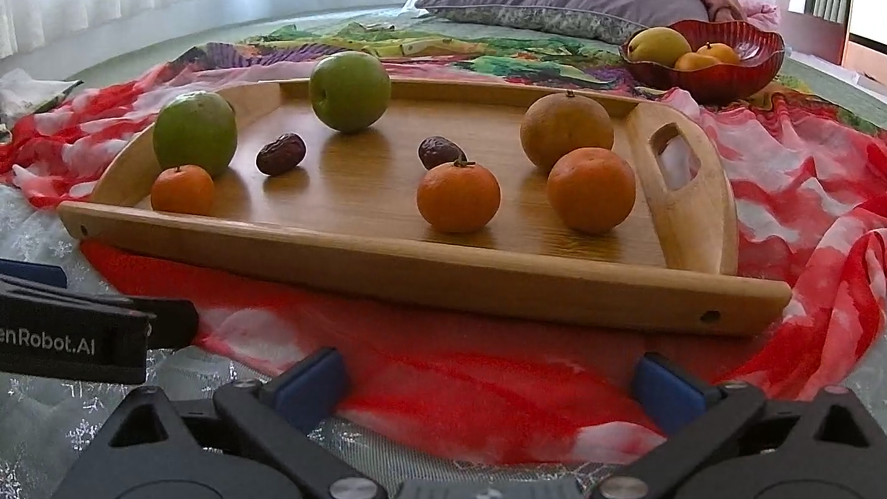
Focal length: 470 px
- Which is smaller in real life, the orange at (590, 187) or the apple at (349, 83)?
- The orange
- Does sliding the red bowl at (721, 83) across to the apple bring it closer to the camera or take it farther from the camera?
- Closer
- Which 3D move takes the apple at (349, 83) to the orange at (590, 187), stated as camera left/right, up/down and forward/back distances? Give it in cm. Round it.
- 14 cm to the right; 8 cm down; 9 cm back
